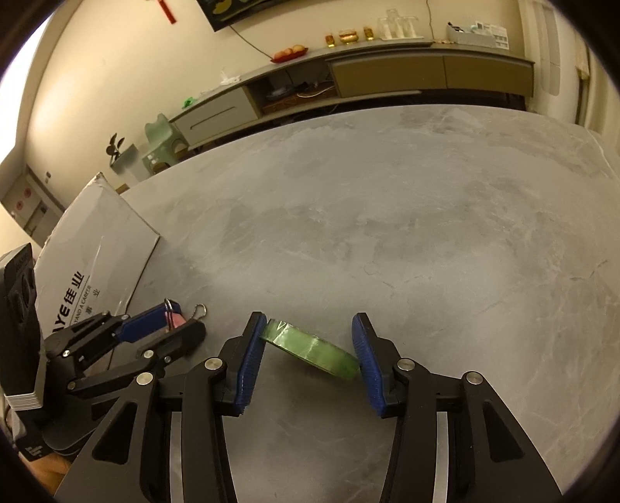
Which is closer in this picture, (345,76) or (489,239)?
(489,239)

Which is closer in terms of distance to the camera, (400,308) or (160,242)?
(400,308)

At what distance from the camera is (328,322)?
0.445 ft

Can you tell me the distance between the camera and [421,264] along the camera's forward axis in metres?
0.14

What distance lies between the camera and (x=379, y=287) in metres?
0.14

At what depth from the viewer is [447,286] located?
0.398ft

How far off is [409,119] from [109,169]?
335.6 cm

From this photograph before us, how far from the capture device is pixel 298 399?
4.52 inches

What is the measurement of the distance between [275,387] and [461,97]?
1575 millimetres

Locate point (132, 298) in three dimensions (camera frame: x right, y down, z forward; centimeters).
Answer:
(-20.0, 4.9, 21.8)

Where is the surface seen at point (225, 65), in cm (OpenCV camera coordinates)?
(-55.5, -130.8, 118.0)

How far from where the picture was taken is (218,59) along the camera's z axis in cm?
113.3

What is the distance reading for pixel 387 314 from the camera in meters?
0.13

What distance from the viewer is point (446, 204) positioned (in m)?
0.15

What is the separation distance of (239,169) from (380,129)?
0.594ft

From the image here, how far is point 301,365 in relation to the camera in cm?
12.6

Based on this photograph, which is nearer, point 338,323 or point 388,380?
point 388,380

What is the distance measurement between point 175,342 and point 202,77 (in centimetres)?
188.4

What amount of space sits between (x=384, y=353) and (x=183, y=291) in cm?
17.9

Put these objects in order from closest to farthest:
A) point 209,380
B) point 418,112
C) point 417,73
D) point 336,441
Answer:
point 209,380, point 336,441, point 418,112, point 417,73

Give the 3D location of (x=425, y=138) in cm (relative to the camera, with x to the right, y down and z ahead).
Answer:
(12.2, -12.2, 20.4)

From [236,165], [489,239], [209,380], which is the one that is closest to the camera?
[209,380]

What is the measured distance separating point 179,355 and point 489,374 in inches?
7.22
